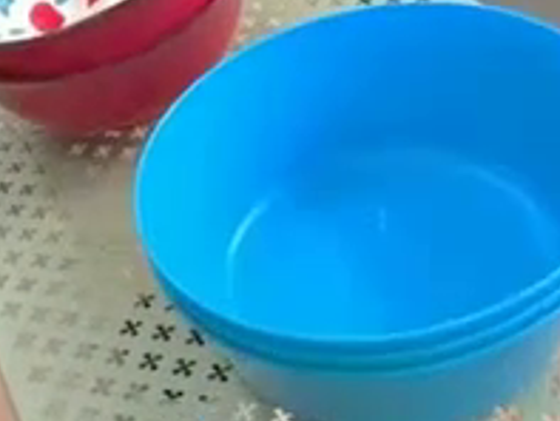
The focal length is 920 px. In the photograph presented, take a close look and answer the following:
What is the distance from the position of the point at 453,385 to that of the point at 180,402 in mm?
87

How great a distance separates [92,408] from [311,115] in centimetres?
10.8

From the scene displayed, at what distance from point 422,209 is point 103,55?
0.358 ft

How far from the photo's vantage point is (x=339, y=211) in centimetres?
27.5

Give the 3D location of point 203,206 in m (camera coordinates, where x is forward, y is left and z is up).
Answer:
(0.262, 0.022, 0.001)

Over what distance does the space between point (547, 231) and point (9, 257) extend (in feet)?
0.586

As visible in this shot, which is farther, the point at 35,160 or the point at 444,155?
the point at 35,160

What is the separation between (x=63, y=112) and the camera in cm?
31.3

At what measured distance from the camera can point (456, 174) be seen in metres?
0.274

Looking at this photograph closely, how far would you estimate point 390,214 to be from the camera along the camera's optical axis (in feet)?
0.888

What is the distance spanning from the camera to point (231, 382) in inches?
10.38

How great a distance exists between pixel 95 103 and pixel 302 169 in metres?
0.077

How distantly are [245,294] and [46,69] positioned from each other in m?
0.102

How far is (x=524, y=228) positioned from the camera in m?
0.252

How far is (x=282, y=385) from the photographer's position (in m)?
0.217

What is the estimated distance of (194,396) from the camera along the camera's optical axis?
0.262 metres

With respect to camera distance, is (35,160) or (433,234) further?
(35,160)

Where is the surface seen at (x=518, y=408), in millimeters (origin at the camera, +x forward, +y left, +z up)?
(243, -60, -51)

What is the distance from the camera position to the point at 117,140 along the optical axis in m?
0.354

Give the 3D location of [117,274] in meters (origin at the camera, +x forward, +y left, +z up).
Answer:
(0.303, 0.054, -0.021)
